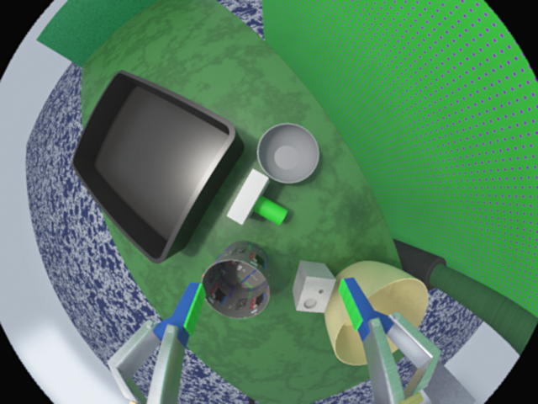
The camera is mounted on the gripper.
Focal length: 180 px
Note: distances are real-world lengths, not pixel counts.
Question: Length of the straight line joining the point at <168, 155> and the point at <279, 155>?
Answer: 211 millimetres

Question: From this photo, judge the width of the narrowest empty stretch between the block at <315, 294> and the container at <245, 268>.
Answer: 50 millimetres

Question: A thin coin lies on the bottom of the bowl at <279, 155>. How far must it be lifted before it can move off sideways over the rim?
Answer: 41 millimetres

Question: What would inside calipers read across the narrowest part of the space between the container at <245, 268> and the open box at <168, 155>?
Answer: 65 millimetres

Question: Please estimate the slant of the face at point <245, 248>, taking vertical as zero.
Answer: 1 deg

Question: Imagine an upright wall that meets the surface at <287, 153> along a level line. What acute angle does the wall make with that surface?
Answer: 90 deg

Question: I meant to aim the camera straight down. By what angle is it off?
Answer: 3 deg

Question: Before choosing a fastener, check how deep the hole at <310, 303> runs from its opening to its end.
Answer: 9 millimetres

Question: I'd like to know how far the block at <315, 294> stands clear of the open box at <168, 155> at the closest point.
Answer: 191 millimetres

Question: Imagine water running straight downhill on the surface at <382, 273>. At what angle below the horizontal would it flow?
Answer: 88 deg

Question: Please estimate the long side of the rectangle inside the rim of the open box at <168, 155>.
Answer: 341 millimetres

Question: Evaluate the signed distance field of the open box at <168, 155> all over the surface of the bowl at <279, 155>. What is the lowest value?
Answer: 29 millimetres

